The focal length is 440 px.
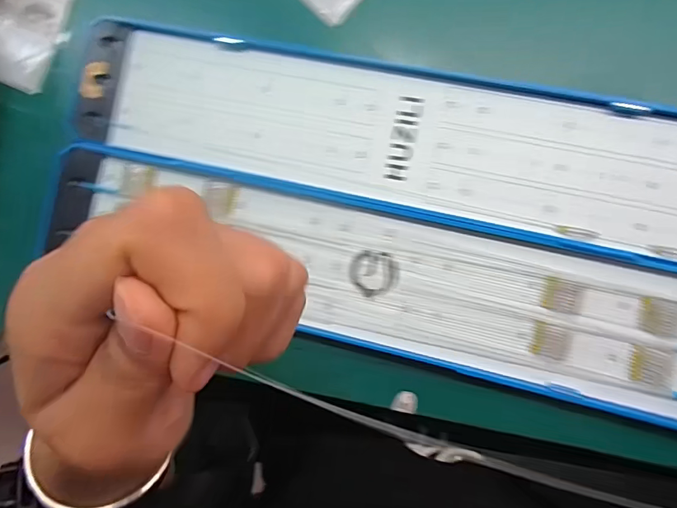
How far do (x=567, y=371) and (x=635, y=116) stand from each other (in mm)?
153

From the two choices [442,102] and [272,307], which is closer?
[272,307]

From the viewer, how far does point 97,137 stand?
1.022 feet

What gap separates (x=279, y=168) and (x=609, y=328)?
22.3 cm

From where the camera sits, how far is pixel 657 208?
0.252 meters

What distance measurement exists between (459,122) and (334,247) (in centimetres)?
10.9

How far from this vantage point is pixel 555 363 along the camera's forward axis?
0.259 meters

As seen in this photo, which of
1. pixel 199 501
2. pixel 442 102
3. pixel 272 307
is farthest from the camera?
pixel 442 102

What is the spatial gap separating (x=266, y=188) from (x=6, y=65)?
216mm

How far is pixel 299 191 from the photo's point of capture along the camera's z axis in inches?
11.39

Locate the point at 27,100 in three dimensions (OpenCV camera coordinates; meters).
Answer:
(-0.225, -0.112, 0.329)

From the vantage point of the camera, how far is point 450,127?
10.61 inches

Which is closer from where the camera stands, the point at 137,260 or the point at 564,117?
the point at 137,260

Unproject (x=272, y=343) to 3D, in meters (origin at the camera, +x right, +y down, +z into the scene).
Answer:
(-0.021, 0.028, 0.144)

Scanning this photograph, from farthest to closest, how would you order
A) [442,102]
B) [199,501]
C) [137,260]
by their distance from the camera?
[442,102] > [199,501] > [137,260]

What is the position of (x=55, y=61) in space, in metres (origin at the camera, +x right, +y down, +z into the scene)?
(-0.204, -0.139, 0.326)

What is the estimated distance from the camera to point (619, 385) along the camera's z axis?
0.254m

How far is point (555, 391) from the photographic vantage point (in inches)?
10.16

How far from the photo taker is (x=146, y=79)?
304 mm

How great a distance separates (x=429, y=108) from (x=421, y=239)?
3.20 inches

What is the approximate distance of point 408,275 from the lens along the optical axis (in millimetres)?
276

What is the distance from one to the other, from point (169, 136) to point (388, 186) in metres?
0.154
